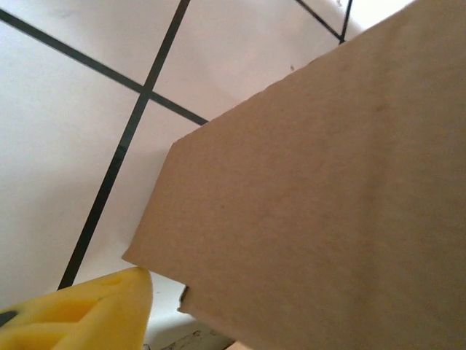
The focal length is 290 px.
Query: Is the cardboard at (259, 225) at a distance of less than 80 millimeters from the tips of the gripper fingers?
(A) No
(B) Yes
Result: (B)
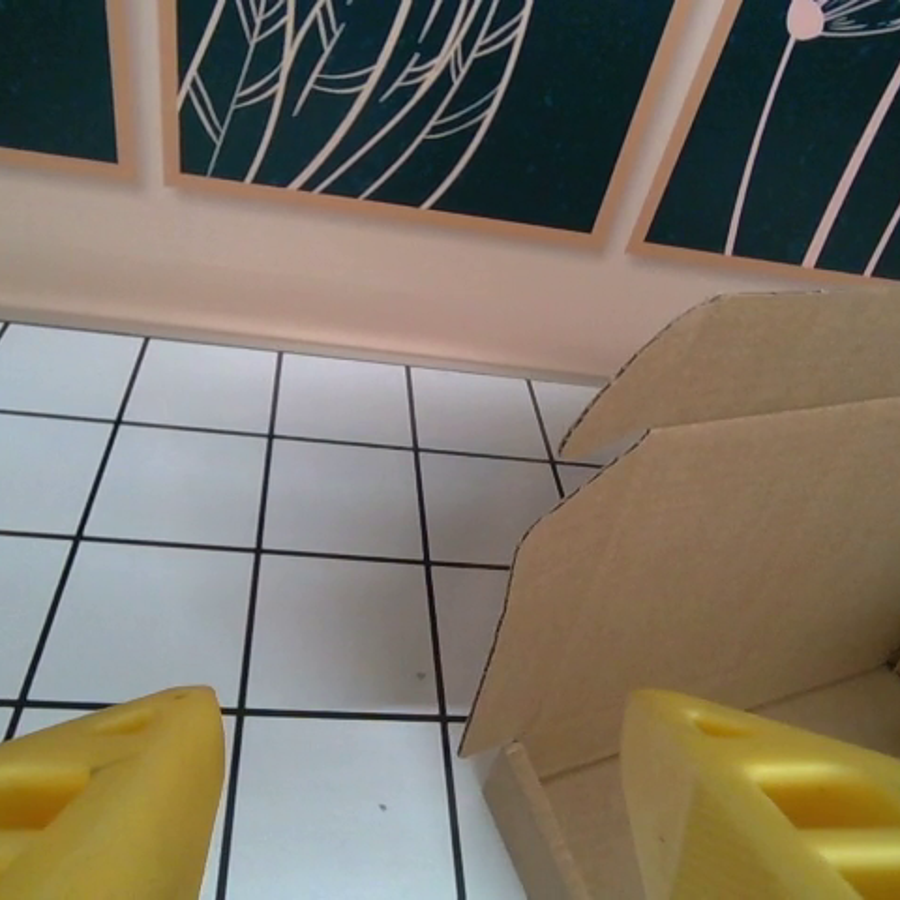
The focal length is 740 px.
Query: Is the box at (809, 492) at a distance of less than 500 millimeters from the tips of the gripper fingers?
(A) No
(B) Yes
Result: (B)
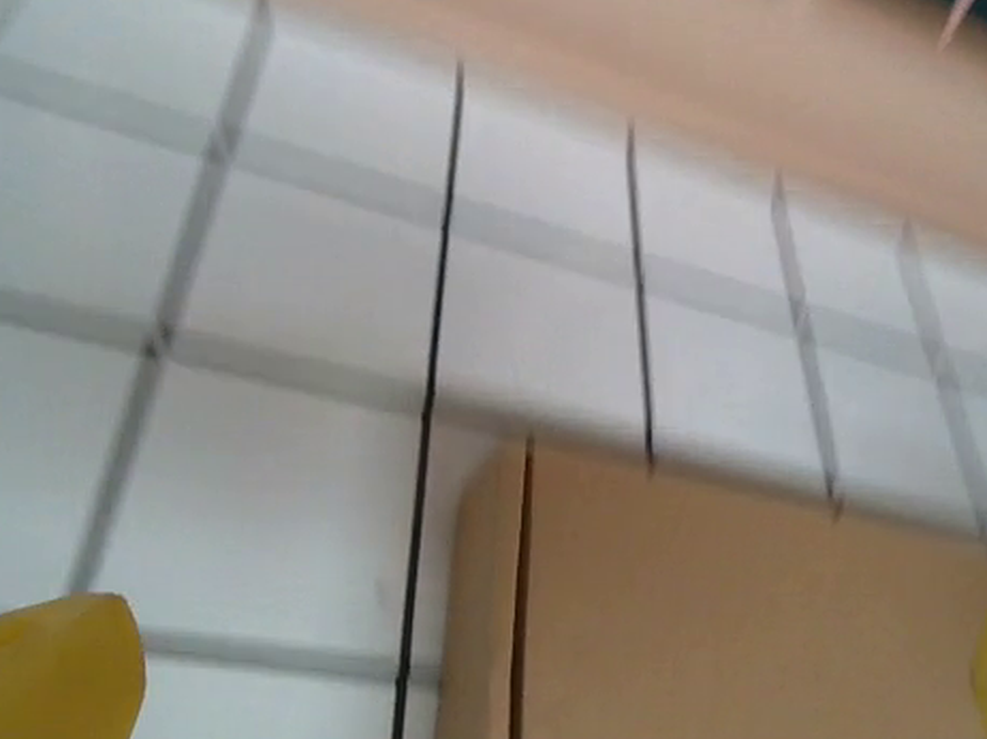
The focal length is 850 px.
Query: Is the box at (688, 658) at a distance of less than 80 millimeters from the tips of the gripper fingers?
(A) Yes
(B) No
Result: (B)
